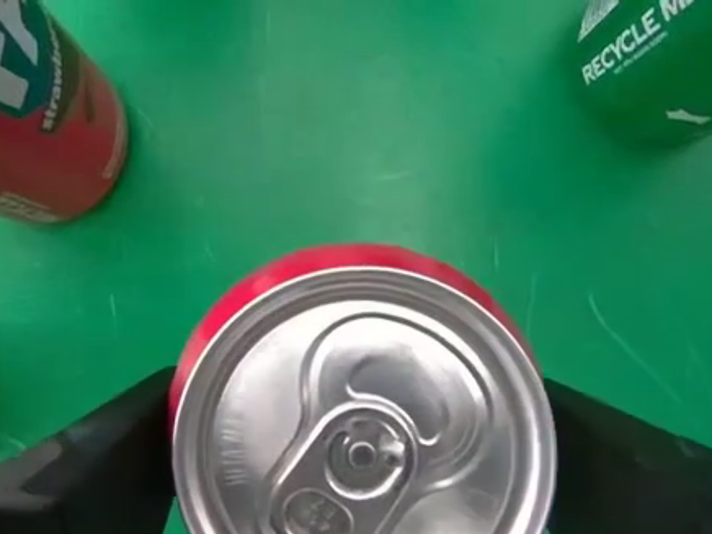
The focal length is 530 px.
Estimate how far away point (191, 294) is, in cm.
20.0
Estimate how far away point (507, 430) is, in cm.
8.1
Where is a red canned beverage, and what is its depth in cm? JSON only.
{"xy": [366, 440], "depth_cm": 8.1}
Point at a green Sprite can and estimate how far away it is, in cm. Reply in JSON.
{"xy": [693, 64], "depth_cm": 14.3}
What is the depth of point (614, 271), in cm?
19.6
